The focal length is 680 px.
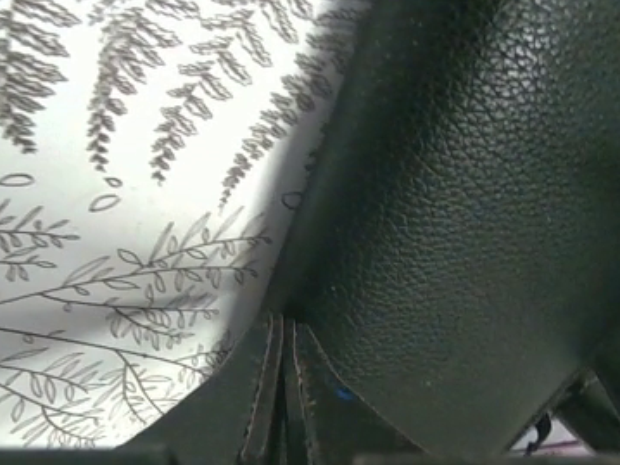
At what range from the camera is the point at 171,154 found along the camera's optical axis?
0.116 m

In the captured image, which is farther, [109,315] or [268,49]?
[109,315]

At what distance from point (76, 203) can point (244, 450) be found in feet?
0.178

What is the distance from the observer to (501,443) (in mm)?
218

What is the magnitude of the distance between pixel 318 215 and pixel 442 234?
2.6 cm

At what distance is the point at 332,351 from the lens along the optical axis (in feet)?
0.520

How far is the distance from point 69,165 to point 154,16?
0.087 feet

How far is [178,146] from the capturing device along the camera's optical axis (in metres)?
0.116

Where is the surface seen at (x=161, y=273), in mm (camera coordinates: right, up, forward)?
(-30, -8, 136)

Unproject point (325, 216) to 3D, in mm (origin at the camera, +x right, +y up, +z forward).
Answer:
(3, 3, 140)

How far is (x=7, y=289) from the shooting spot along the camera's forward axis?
11.3 centimetres

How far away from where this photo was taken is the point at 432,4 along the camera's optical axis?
112mm

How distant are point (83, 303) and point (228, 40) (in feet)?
0.187

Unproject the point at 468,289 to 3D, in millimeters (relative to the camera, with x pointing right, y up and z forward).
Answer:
(36, -13, 157)

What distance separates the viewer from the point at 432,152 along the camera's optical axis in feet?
0.415

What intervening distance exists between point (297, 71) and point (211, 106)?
18mm

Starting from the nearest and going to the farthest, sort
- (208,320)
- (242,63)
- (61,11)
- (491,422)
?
(61,11) → (242,63) → (208,320) → (491,422)

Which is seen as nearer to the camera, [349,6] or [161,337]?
[349,6]

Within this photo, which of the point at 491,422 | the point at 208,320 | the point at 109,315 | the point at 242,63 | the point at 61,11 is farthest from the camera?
the point at 491,422

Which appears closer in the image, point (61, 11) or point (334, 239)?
point (61, 11)

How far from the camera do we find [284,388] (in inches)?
4.22

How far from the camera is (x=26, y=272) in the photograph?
11.4cm
